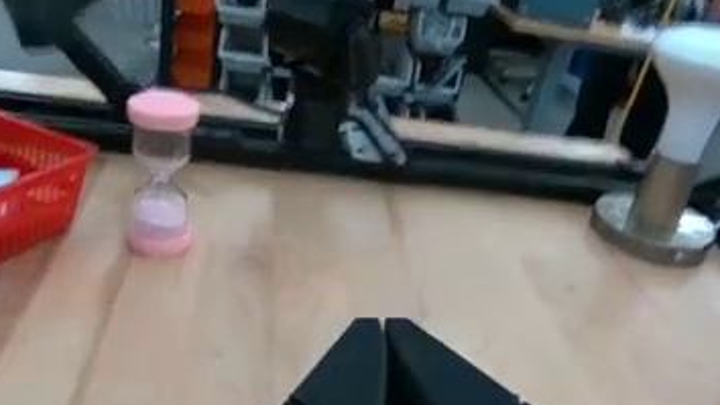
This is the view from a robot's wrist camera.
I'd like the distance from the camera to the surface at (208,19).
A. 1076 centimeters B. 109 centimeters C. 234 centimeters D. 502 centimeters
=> C.
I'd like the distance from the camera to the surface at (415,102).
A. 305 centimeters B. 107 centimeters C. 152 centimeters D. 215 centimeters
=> D.
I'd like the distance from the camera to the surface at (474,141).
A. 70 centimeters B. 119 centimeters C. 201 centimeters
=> A.
